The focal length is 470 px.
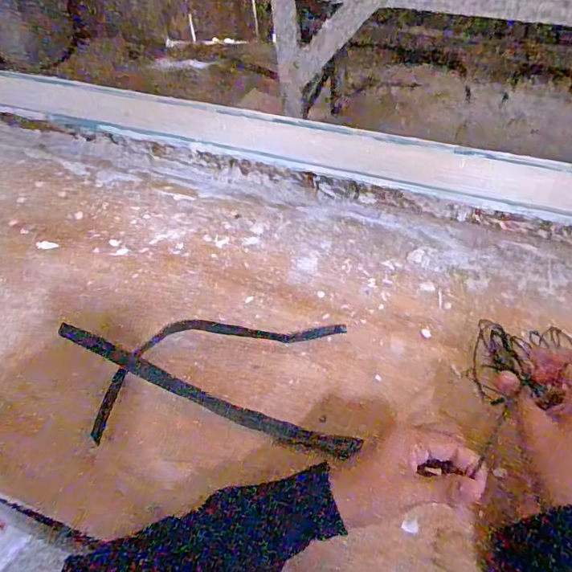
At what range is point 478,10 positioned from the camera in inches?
49.53

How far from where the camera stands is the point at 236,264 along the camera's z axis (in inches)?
23.81

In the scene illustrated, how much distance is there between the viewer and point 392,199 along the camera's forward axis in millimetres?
640

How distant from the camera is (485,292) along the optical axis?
0.553m

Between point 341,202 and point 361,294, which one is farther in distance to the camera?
point 341,202

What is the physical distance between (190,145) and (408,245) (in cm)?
35.1

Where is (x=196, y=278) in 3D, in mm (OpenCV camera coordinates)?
(-112, -10, 593)

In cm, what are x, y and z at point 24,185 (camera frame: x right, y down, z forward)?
(-40.7, -15.6, 73.6)

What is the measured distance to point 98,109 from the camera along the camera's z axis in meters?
0.799

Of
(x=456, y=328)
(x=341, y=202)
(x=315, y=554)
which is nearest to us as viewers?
(x=315, y=554)

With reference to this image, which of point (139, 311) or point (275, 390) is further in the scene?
point (139, 311)

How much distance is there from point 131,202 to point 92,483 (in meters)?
0.400

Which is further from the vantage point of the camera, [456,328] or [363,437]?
[456,328]

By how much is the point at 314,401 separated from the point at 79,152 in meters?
0.608

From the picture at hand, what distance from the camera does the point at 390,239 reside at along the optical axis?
2.008ft

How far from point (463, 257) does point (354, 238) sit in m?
0.136

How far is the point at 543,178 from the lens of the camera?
609mm

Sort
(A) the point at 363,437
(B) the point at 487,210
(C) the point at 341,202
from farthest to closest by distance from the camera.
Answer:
(C) the point at 341,202
(B) the point at 487,210
(A) the point at 363,437

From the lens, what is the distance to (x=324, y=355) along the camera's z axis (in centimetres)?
51.4

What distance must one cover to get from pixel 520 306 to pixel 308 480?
1.021ft

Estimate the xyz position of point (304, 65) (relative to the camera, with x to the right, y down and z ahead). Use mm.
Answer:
(62, -730, 1565)

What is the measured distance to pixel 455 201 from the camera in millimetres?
612

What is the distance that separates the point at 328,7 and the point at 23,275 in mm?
1232
